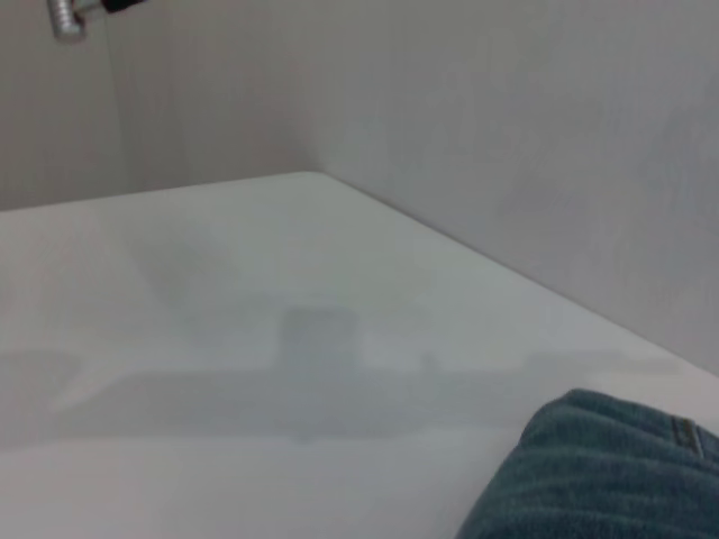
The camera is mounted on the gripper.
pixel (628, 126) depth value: 0.412 m
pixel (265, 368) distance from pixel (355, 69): 0.361 m
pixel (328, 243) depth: 0.570 m
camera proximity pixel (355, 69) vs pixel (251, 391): pixel (251, 391)
